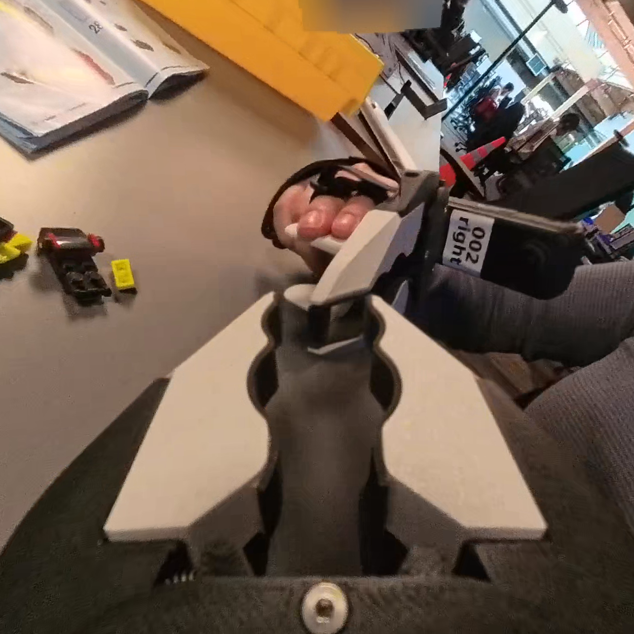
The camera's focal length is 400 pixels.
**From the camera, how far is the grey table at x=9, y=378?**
15.2 centimetres

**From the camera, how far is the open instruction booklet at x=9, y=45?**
24.4 centimetres

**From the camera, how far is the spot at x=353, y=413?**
26.7 centimetres

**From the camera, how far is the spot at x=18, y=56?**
24.4 centimetres

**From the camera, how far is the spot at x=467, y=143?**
499.0 centimetres

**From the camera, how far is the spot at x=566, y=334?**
37.7 centimetres

